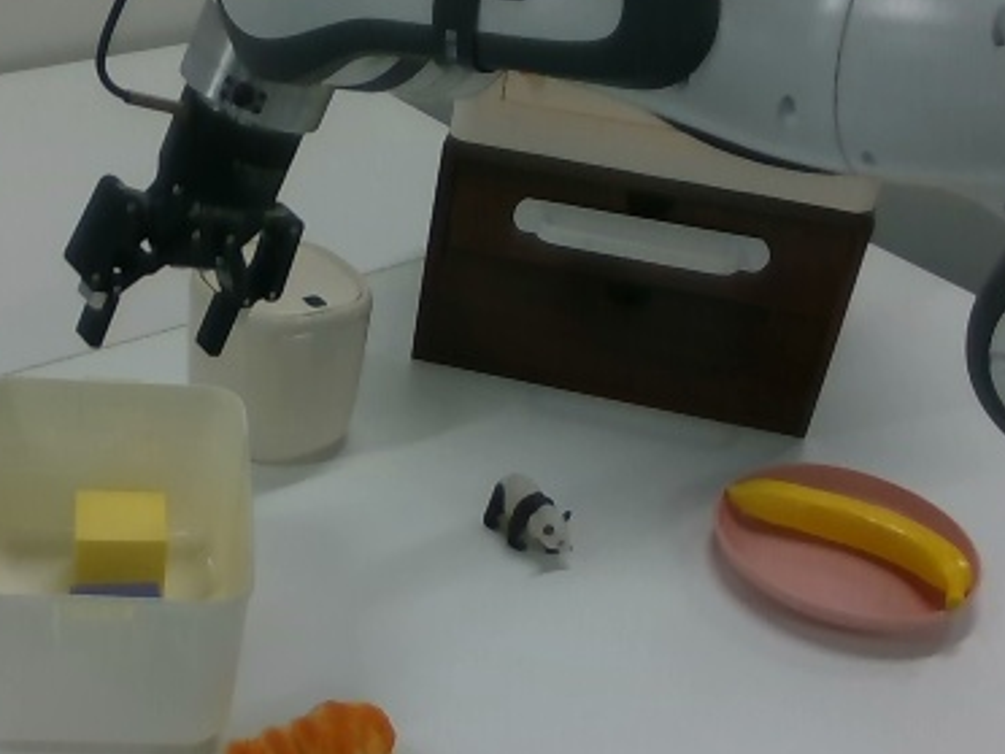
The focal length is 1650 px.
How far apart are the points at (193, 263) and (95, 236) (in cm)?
7.1
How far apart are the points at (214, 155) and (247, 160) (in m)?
0.019
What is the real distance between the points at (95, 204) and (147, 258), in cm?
4.3
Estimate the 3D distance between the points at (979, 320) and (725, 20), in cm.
16.1
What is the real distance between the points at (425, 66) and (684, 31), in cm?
18.0
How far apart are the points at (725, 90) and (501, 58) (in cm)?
9.7
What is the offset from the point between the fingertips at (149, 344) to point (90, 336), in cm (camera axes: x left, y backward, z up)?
3.2, 3.8, 0.3
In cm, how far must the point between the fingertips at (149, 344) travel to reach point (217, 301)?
5.3
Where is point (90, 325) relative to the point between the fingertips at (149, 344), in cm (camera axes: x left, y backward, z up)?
3.1, 4.3, 0.9
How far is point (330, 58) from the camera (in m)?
0.772
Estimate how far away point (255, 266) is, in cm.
104.8
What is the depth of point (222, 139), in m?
0.930
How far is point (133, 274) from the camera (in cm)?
97.3
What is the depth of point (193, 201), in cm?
96.5
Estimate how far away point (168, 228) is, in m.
0.967
